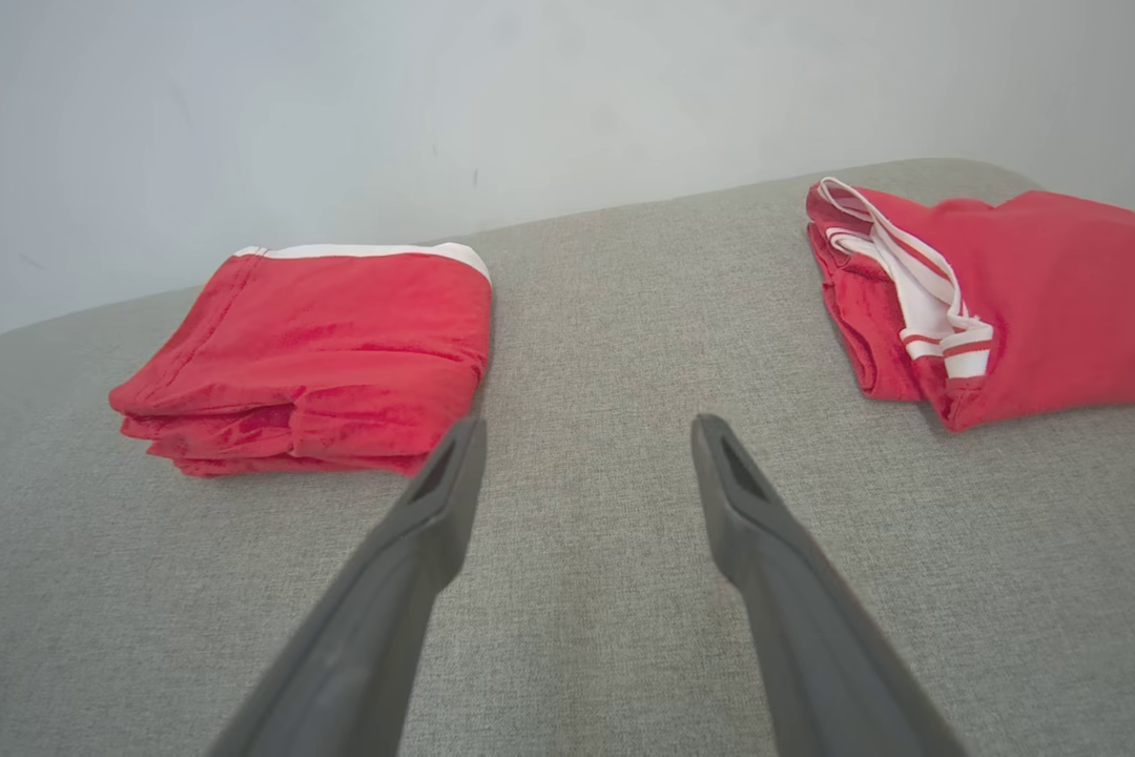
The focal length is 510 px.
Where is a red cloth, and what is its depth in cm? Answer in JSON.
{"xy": [313, 374], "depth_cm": 22.2}
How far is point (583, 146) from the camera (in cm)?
55.3
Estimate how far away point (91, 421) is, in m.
0.308
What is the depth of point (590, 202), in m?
0.592
